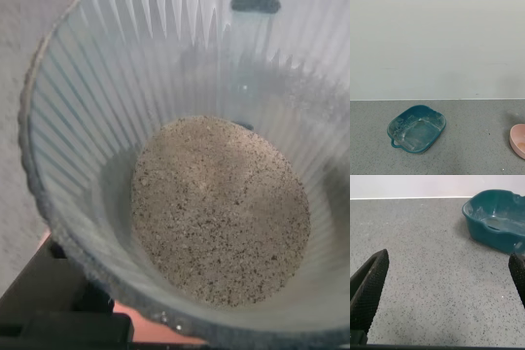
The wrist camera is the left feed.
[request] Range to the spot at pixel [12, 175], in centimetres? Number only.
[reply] 31.3
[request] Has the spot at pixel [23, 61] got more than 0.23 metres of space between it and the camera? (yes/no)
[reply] Yes.
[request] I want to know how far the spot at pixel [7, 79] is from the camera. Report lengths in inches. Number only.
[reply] 13.5
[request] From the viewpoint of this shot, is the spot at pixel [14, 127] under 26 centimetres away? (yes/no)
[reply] No.
